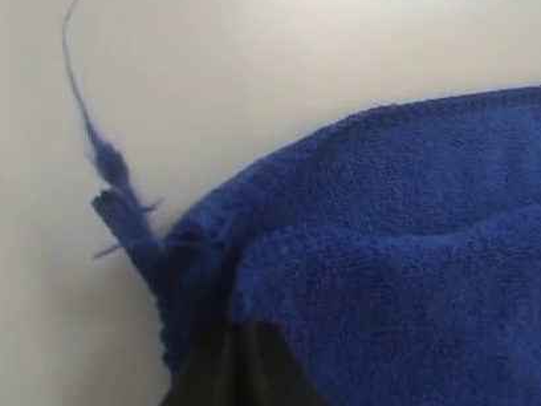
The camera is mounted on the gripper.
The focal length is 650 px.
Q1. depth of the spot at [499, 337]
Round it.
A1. 18 centimetres

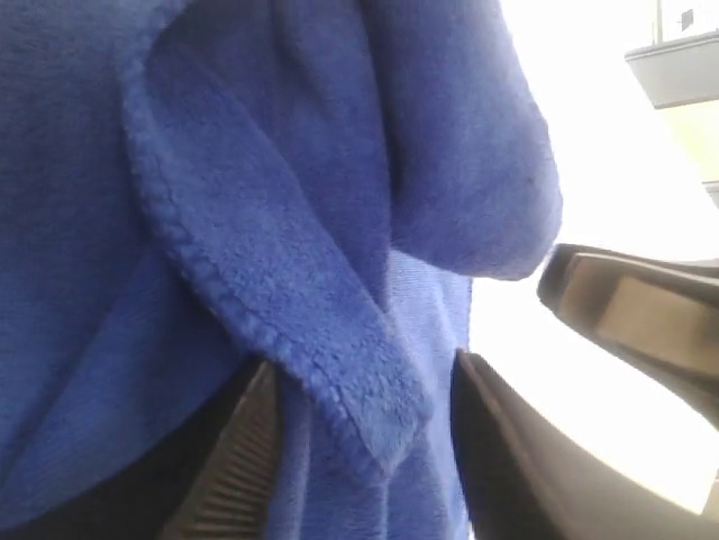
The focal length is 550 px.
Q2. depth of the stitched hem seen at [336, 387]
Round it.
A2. 12 centimetres

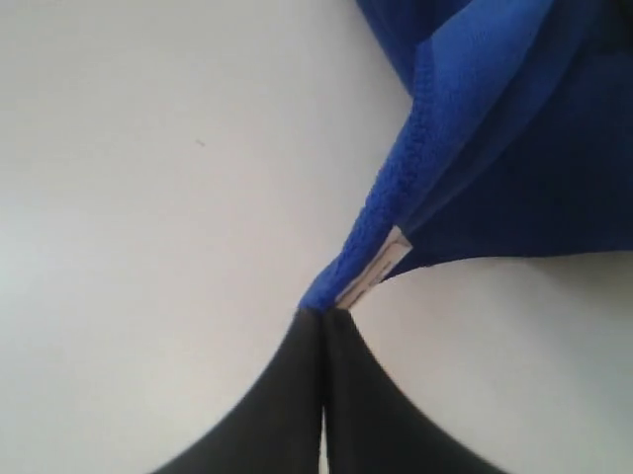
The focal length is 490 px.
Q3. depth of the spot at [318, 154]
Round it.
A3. 28 centimetres

